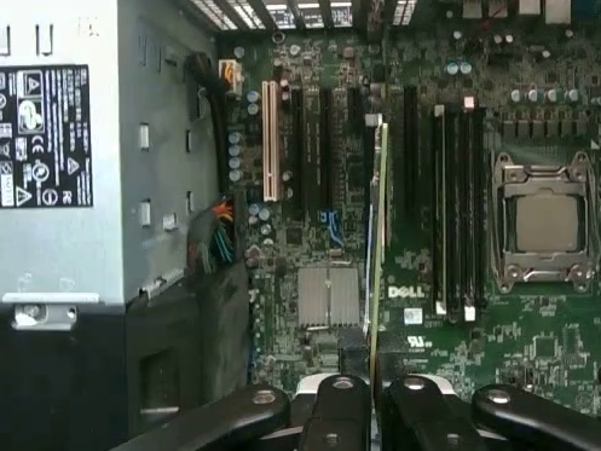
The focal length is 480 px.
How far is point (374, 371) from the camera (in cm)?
13.8
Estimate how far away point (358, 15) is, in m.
0.315
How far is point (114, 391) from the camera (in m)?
0.213
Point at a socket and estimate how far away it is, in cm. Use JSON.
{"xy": [547, 223], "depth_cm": 34.2}
